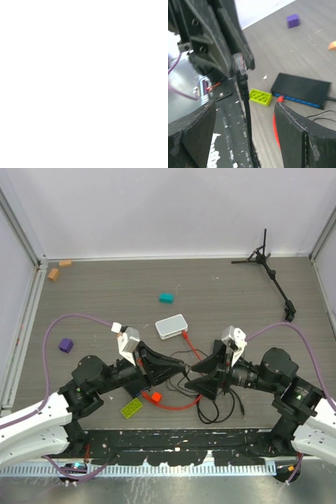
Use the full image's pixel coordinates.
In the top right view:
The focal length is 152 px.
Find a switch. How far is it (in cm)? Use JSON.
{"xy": [301, 91], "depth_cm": 37.9}
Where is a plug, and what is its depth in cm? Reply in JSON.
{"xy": [240, 64], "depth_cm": 12.5}
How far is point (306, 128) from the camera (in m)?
0.080
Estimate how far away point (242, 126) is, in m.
0.418
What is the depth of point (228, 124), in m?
0.437
